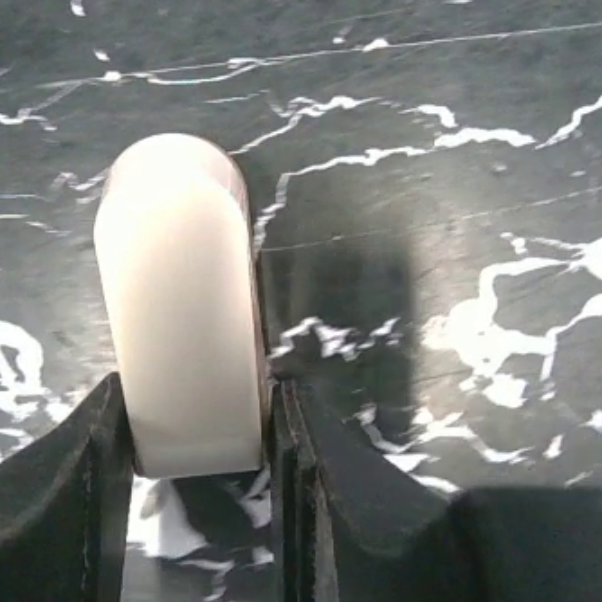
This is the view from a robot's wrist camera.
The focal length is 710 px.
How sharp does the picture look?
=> It looks rather soft and slightly blurry.
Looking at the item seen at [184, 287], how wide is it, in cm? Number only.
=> 2.3
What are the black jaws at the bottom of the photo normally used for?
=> Gripping and picking things up.
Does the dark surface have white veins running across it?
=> Yes, it does.
